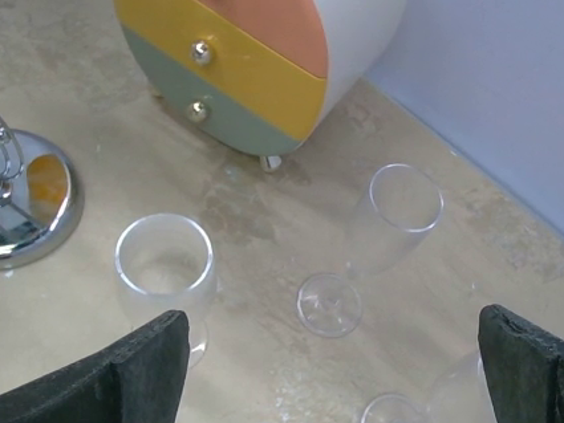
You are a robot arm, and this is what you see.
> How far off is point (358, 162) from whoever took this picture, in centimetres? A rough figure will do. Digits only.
63
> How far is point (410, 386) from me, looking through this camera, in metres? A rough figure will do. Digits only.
0.50
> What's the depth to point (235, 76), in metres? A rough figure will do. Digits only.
0.49
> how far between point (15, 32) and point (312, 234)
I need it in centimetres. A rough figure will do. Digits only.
41
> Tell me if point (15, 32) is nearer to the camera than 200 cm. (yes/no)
yes
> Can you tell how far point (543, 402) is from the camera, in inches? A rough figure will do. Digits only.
4
